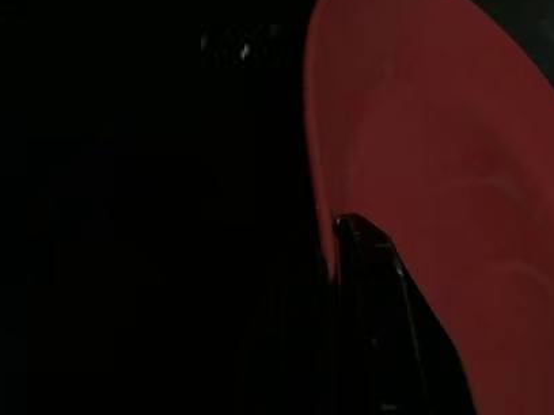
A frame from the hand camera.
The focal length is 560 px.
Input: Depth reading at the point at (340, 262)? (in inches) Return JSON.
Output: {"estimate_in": 3.5}
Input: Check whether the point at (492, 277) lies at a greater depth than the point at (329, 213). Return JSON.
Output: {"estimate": true}
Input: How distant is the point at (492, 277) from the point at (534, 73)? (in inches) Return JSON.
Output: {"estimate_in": 3.3}
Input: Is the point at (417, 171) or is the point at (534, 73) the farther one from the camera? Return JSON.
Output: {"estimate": "point at (534, 73)"}
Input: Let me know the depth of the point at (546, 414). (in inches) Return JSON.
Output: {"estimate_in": 6.8}
